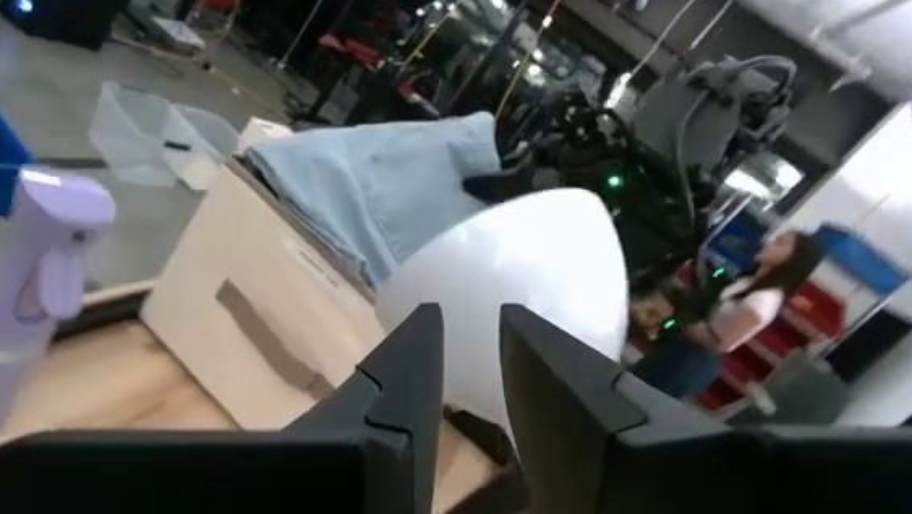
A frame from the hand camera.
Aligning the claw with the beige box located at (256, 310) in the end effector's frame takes 16 centimeters to the left and 17 centimeters down.
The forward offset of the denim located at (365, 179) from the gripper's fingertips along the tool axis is 44 centimeters.
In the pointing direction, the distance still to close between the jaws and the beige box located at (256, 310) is 34 centimeters.
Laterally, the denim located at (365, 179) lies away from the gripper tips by 7 centimeters to the left.
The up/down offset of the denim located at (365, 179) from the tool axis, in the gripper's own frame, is 7 centimeters down.
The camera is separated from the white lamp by 22 centimeters.
